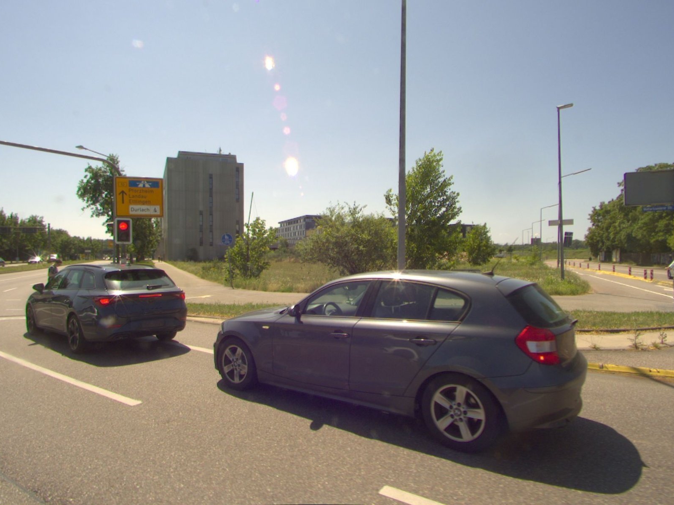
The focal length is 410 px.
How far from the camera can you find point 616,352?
24.5ft

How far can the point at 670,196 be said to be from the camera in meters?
14.1

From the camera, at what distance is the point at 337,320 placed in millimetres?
4110

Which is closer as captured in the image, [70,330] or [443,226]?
[70,330]

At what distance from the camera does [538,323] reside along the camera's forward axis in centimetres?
338

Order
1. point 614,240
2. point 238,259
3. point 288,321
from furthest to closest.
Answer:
point 614,240 → point 238,259 → point 288,321

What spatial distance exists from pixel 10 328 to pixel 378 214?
14469 millimetres

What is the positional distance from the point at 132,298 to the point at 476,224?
47.4 meters

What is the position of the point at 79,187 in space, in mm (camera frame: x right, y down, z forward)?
(-22576, -5456, 35257)

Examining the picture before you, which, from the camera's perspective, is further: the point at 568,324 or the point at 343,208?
the point at 343,208

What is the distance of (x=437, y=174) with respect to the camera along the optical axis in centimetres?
1855

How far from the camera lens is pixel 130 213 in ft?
51.2

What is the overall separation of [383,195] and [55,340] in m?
14.2

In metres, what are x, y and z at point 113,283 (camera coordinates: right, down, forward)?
(-3.60, 0.48, 6.49)

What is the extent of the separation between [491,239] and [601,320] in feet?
134

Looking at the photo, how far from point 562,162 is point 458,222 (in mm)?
5820

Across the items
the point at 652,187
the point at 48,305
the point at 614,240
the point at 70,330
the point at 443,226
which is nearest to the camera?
the point at 70,330

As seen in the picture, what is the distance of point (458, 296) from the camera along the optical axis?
3.59 meters

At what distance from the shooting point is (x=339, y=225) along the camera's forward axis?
1808cm

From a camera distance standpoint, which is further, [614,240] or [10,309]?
[614,240]

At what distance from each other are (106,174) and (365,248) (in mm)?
30109

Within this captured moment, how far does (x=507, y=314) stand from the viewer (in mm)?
3369

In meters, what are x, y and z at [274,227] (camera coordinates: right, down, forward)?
(-3.54, -1.34, 23.36)
